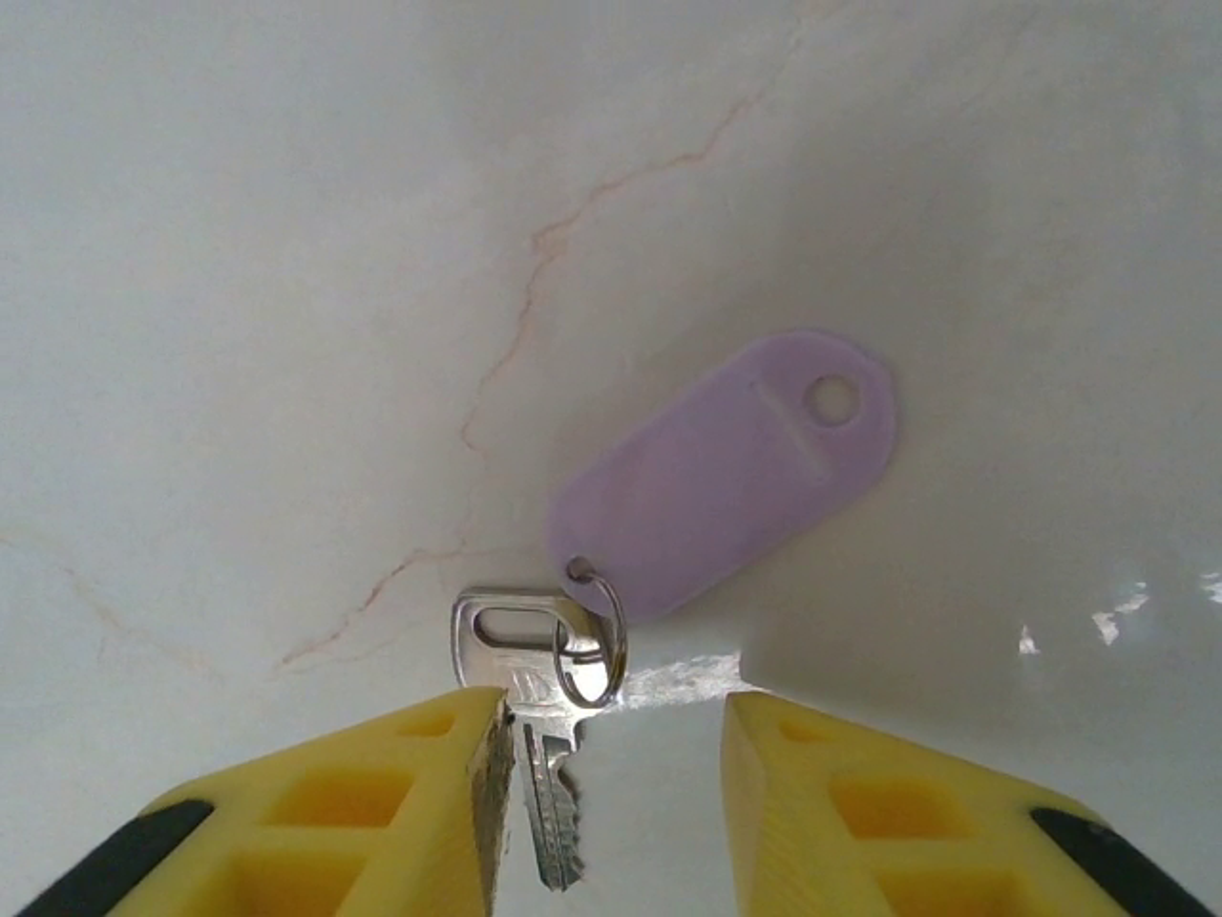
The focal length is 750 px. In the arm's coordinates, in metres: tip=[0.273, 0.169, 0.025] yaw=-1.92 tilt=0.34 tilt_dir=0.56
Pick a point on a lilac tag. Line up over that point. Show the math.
Lilac tag: pixel (736, 469)
Where the gripper would land: (641, 675)
Gap right in the picture ~ 0.012 m
Gap up in the picture ~ 0.031 m
Picture right, in the arm's axes = (cos(yaw), sin(yaw)) = (cos(-1.92), sin(-1.92)) = (-0.342, -0.940)
Picture up, in the arm's axes = (-sin(yaw), cos(yaw)) = (0.940, -0.342)
Move = gap right * picture right + gap up * picture up = 0.012 * (-0.342, -0.940) + 0.031 * (0.940, -0.342) = (0.025, -0.022) m
Goal = tip + move = (0.273, 0.169) + (0.025, -0.022) = (0.298, 0.147) m
Length of the move = sqrt(0.025**2 + (-0.022)**2) = 0.033 m
Lined up to begin with (within 0.02 m)? 0.033 >= 0.02, so no
